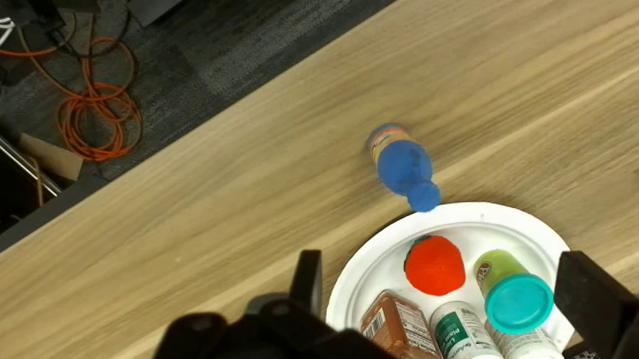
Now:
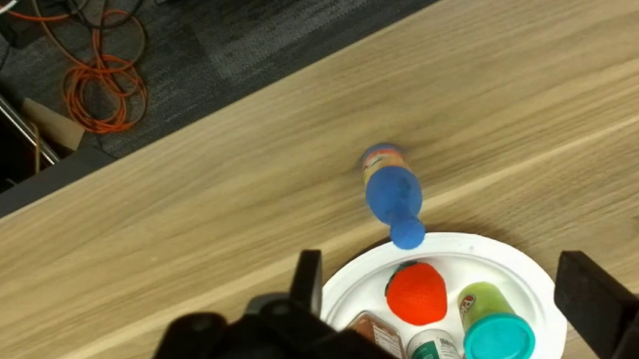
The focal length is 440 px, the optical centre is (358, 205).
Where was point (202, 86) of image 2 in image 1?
[194, 104]
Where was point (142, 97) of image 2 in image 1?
[137, 121]
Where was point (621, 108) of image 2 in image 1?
[611, 65]
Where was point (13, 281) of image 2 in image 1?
[45, 296]
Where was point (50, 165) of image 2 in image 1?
[53, 197]
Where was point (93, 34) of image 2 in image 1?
[83, 63]
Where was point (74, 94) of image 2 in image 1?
[69, 125]
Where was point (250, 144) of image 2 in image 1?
[261, 137]
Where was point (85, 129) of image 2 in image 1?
[83, 158]
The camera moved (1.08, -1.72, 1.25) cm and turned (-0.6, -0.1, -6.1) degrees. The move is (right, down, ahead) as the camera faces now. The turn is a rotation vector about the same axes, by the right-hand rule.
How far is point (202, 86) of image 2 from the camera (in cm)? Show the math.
In image 1: (194, 104)
Lens distortion: small
Corrected for the turn = (194, 104) rotated by (0.6, 0.1, 6.1) degrees = (206, 82)
Disparity in x = 206 - 202 = 4 px, too small to triangulate
Depth by eye: about 138.1 cm
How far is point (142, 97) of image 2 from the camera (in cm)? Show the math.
In image 1: (137, 121)
Lens distortion: small
Corrected for the turn = (137, 121) rotated by (0.6, 0.1, 6.1) degrees = (148, 93)
Disparity in x = 148 - 142 = 6 px, too small to triangulate
Depth by eye: about 137.5 cm
